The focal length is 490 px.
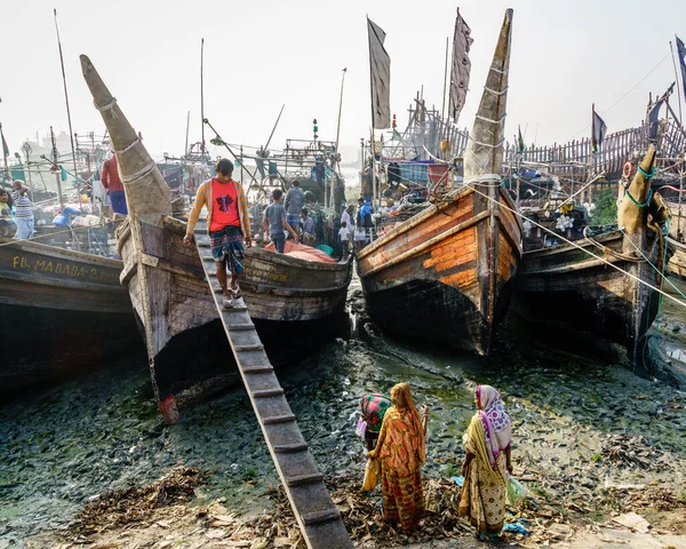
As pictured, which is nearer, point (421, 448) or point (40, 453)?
point (421, 448)

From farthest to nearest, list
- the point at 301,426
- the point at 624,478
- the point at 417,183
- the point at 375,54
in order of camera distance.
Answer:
1. the point at 417,183
2. the point at 375,54
3. the point at 301,426
4. the point at 624,478

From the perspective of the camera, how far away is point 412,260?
28.7 feet

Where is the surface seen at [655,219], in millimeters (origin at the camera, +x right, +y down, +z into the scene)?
(4835, -857, 7504)

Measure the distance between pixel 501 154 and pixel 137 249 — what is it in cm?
537

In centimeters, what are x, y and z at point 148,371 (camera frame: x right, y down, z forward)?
(-329, 163, 819)

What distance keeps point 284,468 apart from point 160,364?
125 inches

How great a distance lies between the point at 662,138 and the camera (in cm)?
1912

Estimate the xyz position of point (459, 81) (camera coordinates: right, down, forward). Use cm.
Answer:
(264, -438, 1103)

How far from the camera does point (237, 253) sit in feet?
18.4

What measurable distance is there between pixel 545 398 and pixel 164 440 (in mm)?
5225

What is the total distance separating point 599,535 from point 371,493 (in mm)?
1989

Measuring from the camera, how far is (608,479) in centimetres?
502

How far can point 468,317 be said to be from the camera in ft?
26.3

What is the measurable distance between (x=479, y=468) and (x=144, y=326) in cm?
449

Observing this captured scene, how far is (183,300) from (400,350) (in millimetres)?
4628

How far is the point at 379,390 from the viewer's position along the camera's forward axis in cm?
754

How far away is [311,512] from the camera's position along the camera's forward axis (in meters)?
3.50

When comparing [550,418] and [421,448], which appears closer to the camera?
[421,448]

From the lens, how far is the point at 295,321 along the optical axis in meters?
8.06

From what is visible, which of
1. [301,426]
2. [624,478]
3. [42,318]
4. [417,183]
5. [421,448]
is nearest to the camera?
[421,448]

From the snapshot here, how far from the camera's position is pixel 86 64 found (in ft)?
17.8

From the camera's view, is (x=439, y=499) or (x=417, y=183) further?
(x=417, y=183)
